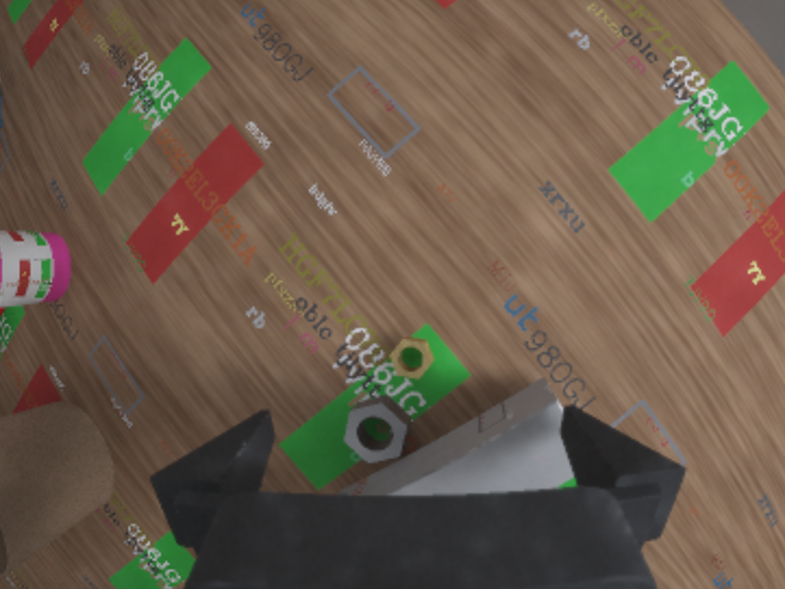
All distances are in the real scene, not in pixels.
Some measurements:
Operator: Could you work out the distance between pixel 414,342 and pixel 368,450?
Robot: 5.2 centimeters.
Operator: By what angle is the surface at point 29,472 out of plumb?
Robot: 2 degrees.
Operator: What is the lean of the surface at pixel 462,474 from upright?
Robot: 90 degrees.
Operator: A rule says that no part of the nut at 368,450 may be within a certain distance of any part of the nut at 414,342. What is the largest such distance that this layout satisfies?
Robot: 1.3 centimeters.
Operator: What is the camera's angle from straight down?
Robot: 11 degrees.
